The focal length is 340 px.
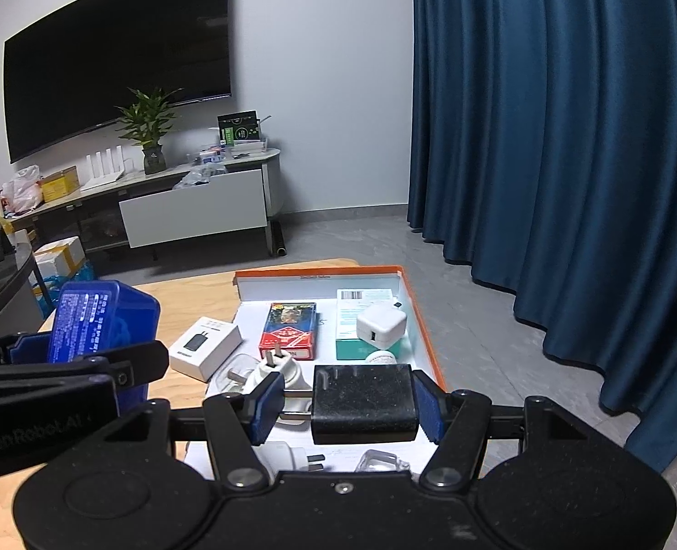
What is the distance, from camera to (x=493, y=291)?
1.19m

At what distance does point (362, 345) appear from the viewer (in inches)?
13.47

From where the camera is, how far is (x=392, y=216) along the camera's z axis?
6.087 feet

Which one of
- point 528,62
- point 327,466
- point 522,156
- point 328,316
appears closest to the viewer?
point 327,466

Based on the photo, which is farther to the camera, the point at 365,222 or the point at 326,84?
the point at 365,222

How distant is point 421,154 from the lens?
1.50 m

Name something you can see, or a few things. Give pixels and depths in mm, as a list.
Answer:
- white cube charger [380,323]: 319 mm
- black adapter [364,401]: 115 mm
- teal box [348,323]: 365 mm
- red box [289,329]: 376 mm
- white carton [205,342]: 348 mm
- orange-rimmed tray [426,337]: 313 mm

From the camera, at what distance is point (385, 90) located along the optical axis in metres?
1.49

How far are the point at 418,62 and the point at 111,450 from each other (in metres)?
1.67

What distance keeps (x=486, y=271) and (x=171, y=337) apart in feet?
3.65

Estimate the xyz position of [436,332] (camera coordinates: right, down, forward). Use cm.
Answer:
(30.0, 17.3, 99.9)

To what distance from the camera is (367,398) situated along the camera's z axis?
0.12 metres

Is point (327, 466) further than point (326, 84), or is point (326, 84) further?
point (326, 84)

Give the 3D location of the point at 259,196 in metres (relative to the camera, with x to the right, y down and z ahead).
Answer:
(-0.297, -0.297, 1.237)

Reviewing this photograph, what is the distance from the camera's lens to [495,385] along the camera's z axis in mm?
790

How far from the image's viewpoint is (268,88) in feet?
4.69

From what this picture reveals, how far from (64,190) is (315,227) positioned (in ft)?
4.42

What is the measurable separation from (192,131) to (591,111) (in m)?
1.62
